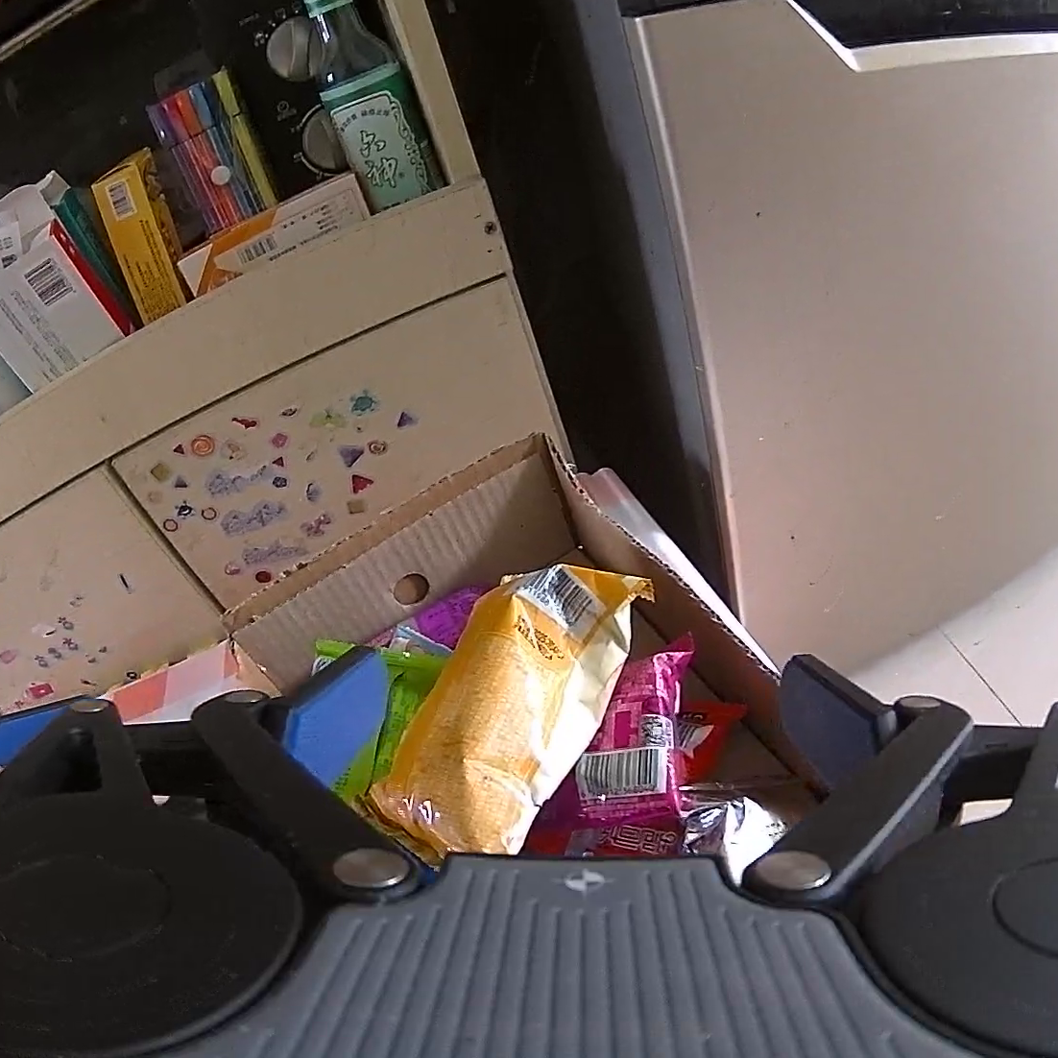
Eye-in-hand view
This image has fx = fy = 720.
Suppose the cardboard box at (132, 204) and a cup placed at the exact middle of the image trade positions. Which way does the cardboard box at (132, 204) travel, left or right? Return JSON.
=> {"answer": "right"}
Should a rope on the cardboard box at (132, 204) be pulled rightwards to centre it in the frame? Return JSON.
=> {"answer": "yes"}
